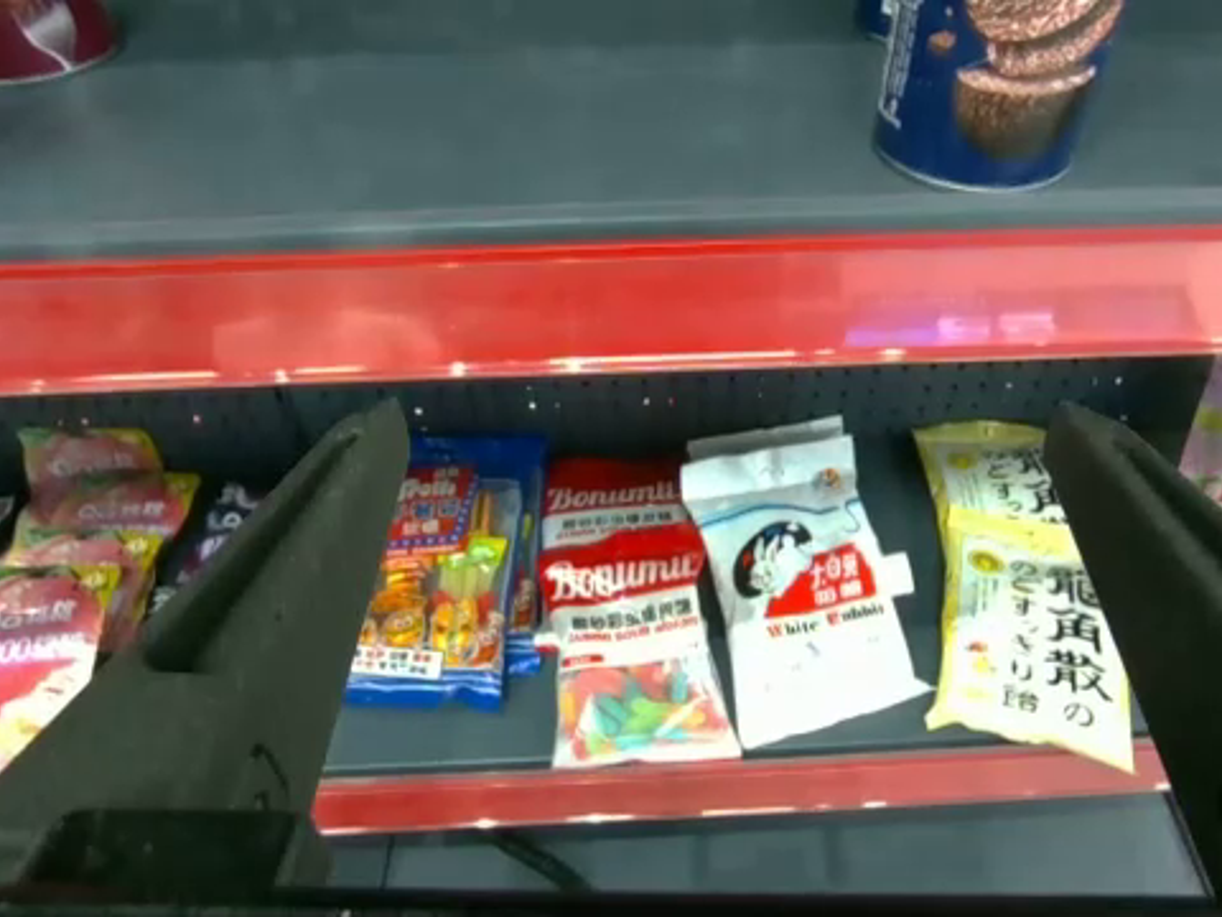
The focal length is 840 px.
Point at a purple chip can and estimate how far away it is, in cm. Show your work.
Position in the image: (999, 62)
Edge pixels: (882, 95), (1088, 95)
Apparent size = 1088 − 882 = 206 px
Real size ≈ 6.0 cm
Depth = focal length × real size / apparent size = 840 × 6.0 / 206 = 24.5 cm
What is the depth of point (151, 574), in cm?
65.6
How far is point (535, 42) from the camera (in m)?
0.362
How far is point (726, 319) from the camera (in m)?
0.261
